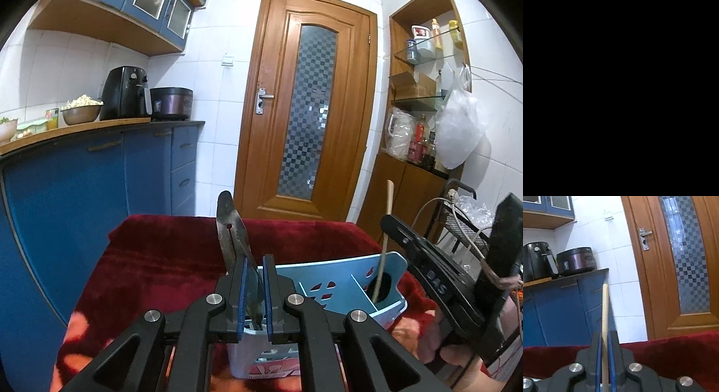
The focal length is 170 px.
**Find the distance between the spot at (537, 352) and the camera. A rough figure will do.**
~41 cm

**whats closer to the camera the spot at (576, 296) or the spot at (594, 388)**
the spot at (594, 388)

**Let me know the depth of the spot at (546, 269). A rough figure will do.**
~103 cm

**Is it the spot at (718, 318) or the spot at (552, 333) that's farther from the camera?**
the spot at (718, 318)

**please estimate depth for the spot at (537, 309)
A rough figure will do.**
~76 cm

